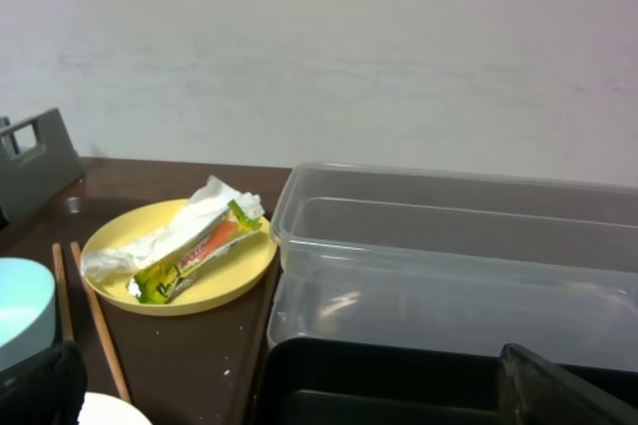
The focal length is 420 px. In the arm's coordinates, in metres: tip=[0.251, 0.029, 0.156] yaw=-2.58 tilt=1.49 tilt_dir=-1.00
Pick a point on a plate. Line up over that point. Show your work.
Plate: at (229, 274)
Going straight down, the gripper lands: below the image
Offset right in the image ≈ -0.059 m
Offset up in the image ≈ 0.255 m
Image right, in the arm's axes = (cos(yaw), sin(yaw)) = (cos(-2.58), sin(-2.58)) = (-0.846, -0.533)
Image up, in the arm's axes = (-sin(yaw), cos(yaw)) = (0.533, -0.846)
Move = offset right × image right + offset up × image up = -0.059 × (-0.846, -0.533) + 0.255 × (0.533, -0.846) = (0.186, -0.184) m
Goal = tip + move = (0.251, 0.029) + (0.186, -0.184) = (0.437, -0.155) m
Distance to move = √(0.186² + (-0.184)²) = 0.262 m
Already lined up (within 0.02 m)? 0.262 ≥ 0.02, so no
